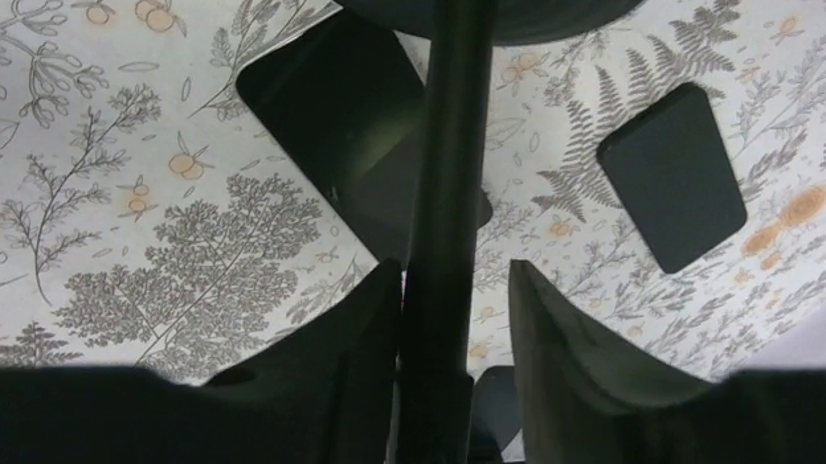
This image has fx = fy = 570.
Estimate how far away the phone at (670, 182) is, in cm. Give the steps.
Physical size ≈ 7.2 cm
Edges: (626, 209), (725, 151)
Size in the image = √((725 − 626)² + (209 − 151)²) = 115 px
Distance from the camera = focal length × physical size / size in the image = 570 × 7.2 / 115 = 35.7 cm
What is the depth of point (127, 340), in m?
0.31
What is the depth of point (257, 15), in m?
0.23
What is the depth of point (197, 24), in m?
0.22
